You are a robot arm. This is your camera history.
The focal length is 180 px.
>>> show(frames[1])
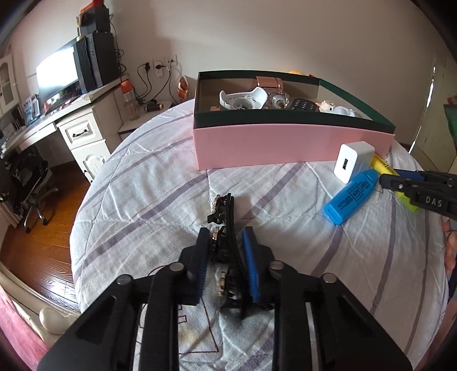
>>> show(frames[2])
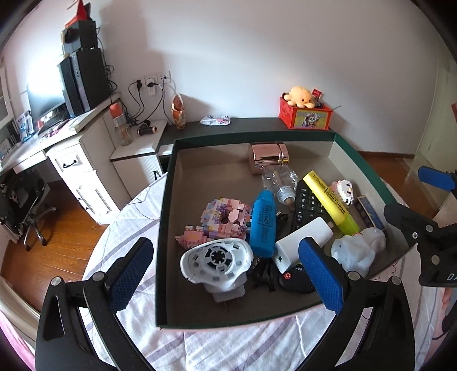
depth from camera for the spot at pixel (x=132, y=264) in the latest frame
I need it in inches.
About 3.2 inches.
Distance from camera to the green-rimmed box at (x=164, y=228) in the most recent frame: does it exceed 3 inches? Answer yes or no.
yes
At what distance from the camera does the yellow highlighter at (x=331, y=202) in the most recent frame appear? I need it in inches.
Roughly 7.0 inches from the viewpoint.
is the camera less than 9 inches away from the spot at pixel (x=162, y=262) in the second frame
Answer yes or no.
yes
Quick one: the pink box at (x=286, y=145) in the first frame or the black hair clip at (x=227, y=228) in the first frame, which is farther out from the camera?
The pink box, by depth.
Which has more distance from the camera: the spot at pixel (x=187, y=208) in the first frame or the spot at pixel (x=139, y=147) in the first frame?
The spot at pixel (x=139, y=147) in the first frame, I'd say.
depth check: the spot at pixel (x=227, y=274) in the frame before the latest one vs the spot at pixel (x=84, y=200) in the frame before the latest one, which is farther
The spot at pixel (x=84, y=200) in the frame before the latest one, it's more distant.
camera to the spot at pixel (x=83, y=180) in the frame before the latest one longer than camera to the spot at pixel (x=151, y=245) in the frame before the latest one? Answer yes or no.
yes
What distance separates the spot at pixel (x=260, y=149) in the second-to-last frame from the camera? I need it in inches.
It's about 6.3 inches away.
